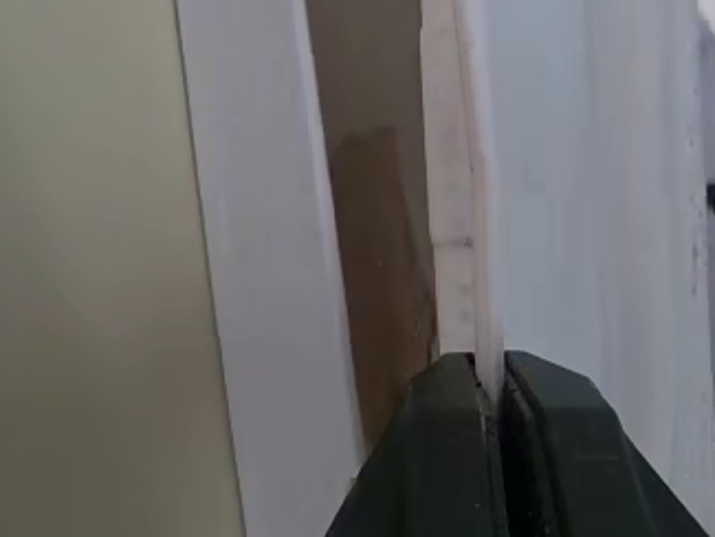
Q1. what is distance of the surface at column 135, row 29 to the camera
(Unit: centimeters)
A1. 12.8 centimeters

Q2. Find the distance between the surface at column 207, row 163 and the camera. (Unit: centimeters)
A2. 13.3 centimeters

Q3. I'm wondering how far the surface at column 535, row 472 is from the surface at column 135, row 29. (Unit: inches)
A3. 3.6 inches

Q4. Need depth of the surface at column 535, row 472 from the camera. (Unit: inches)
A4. 2.8 inches

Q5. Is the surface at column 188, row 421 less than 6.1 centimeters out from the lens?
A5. no

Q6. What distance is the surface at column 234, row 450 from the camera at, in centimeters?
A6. 12.8 centimeters

